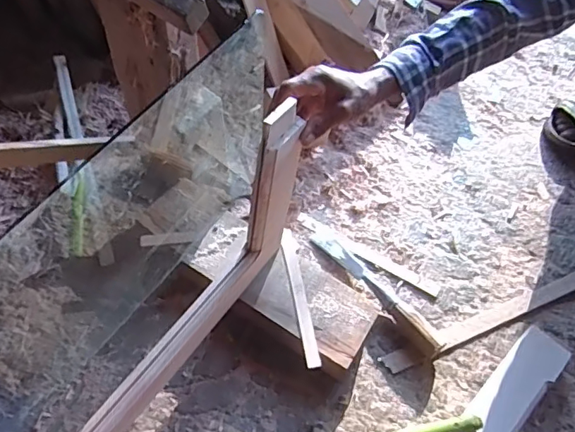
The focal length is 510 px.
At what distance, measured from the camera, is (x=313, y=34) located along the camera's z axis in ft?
3.25

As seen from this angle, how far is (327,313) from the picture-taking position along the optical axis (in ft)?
2.55

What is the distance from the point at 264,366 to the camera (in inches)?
30.60

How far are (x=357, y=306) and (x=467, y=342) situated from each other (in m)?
0.20

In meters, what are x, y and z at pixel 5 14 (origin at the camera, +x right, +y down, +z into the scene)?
(-0.517, -0.370, 0.949)

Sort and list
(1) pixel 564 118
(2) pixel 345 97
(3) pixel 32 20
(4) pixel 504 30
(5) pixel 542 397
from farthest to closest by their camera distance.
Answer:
(1) pixel 564 118 > (3) pixel 32 20 > (5) pixel 542 397 > (4) pixel 504 30 > (2) pixel 345 97

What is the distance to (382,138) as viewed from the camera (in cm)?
105.0

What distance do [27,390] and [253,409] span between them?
319 mm

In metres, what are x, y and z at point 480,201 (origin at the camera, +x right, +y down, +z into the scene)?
(0.372, -0.027, 0.994)

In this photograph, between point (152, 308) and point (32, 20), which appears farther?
point (32, 20)

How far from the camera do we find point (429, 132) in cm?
107.5

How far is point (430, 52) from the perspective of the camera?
0.67 m

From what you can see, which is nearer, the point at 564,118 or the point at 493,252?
the point at 493,252

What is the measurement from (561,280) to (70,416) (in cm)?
83.1

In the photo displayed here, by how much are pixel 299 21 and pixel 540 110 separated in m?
0.58

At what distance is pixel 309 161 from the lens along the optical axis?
98.1cm

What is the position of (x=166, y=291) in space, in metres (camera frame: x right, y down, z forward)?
(-0.193, 0.121, 0.811)

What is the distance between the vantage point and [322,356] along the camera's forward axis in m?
0.74

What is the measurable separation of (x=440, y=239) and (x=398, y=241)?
7.9cm

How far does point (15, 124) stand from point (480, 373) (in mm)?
866

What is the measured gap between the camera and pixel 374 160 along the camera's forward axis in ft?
3.34

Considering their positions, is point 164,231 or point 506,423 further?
point 164,231

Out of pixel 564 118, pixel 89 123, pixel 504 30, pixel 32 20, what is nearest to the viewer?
pixel 504 30
